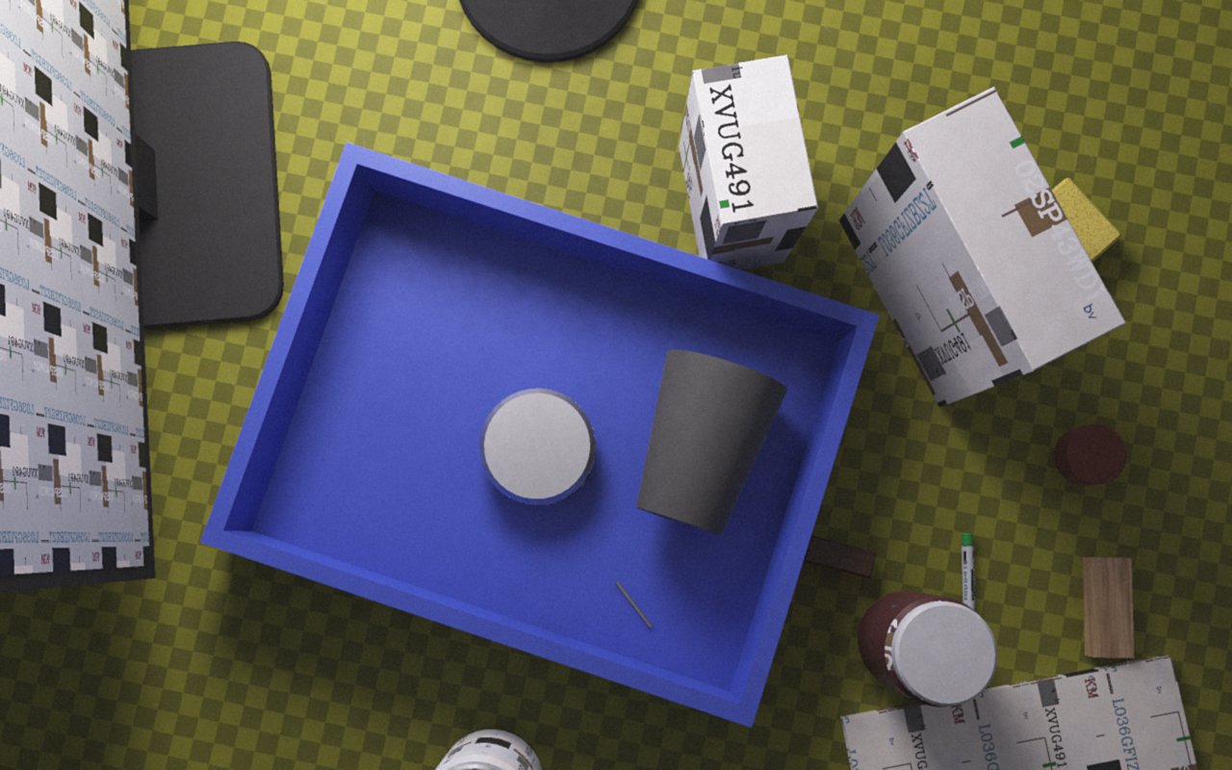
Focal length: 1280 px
Measured point to point, the spot at pixel (532,576) and the monitor @ (93,268) are 0.374 meters apart.
From the look of it, the cup @ (705,438) is 0.885 meters from the camera.
As for the block @ (1108,607) and the monitor @ (93,268), the farther away is the block.
Measured point to point, the jar @ (928,648) and the block @ (1108,607) are 0.190 meters apart.
The spot at pixel (137,347) is at a depth of 0.882 meters.
The segment joining the cup @ (705,438) and the spot at pixel (812,474) has a length of 0.080 meters.
The z-distance from the camera to the jar @ (928,648) is 0.837 meters.
From the look of it, the spot at pixel (1073,724) is 0.938 meters from the camera.
